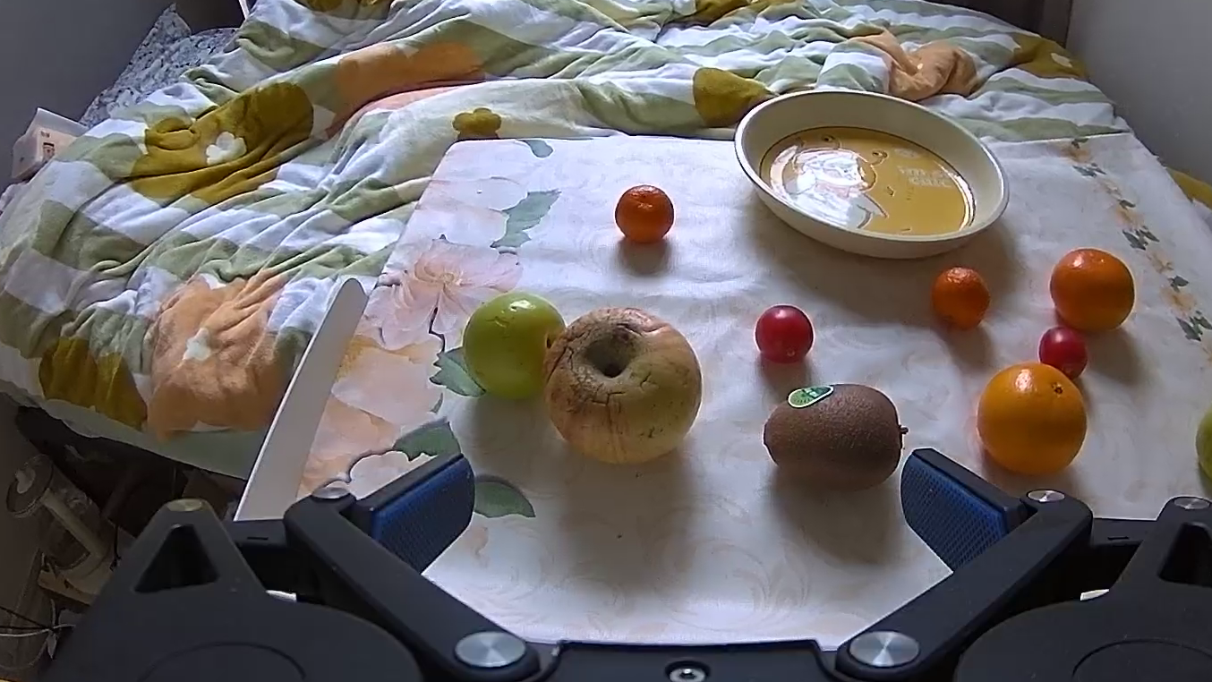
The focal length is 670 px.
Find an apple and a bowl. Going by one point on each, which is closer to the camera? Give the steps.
Apple: pixel (509, 332), depth ≈ 31.2 cm
Bowl: pixel (793, 115), depth ≈ 51.3 cm
Comparison: 31.2 < 51.3
Answer: apple
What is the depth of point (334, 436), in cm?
31.2
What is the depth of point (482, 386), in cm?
32.4
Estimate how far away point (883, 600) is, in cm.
26.1
